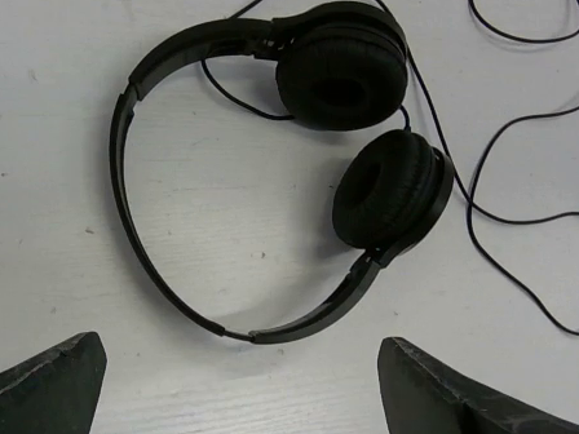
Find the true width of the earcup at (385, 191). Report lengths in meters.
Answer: roughly 0.067 m
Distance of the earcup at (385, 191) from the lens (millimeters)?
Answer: Somewhere near 258 mm.
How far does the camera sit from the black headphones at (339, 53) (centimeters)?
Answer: About 24.8 cm.
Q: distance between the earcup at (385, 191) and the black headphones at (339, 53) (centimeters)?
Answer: Roughly 7.2 cm in a straight line.
